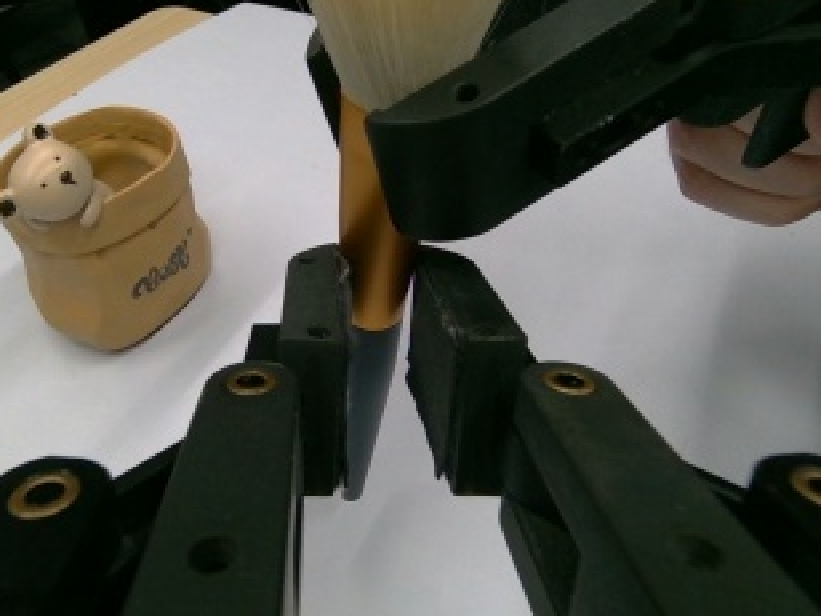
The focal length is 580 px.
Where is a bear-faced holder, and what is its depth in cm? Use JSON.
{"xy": [105, 228], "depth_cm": 21.7}
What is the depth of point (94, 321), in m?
0.243
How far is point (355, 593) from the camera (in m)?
0.195
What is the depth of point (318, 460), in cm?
7.9
